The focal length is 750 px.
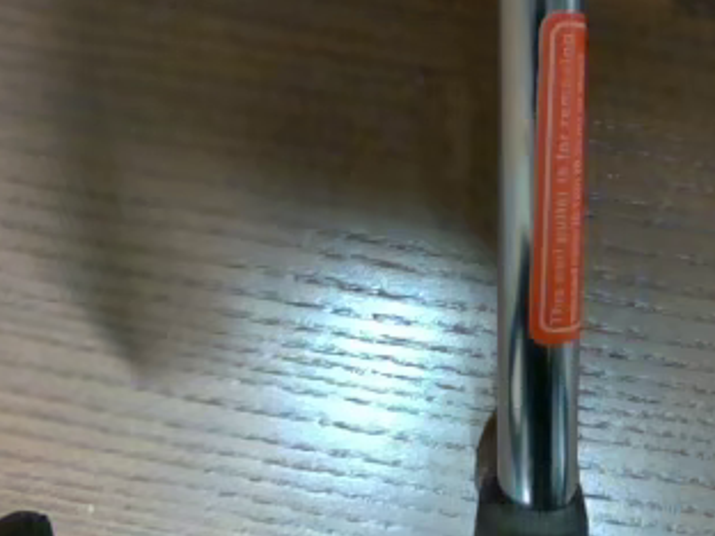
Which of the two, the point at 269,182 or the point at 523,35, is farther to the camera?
the point at 269,182

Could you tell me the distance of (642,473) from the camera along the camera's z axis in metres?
0.120

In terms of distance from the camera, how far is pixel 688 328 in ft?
0.359

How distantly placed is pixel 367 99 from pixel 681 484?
0.081m

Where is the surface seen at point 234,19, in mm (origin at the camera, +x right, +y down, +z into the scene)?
(-16, -33, 102)

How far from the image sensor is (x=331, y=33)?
101mm

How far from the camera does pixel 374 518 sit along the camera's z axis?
0.425 feet

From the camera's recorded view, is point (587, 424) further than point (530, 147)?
Yes

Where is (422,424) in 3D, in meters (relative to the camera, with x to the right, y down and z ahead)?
(0.011, 0.026, 0.121)

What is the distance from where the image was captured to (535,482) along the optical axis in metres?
0.087

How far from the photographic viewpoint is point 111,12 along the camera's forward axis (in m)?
0.104

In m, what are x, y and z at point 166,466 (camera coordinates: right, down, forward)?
(-0.032, 0.034, 0.131)

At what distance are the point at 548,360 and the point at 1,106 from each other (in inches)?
3.33

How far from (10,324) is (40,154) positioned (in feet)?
0.097

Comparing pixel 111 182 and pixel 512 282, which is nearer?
pixel 512 282

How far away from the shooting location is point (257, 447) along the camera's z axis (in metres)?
0.127

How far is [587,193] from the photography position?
4.10 inches

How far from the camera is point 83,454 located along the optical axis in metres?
0.132

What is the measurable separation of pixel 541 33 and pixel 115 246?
71 mm

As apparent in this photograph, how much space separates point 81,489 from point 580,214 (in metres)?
0.101

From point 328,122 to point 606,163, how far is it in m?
0.039
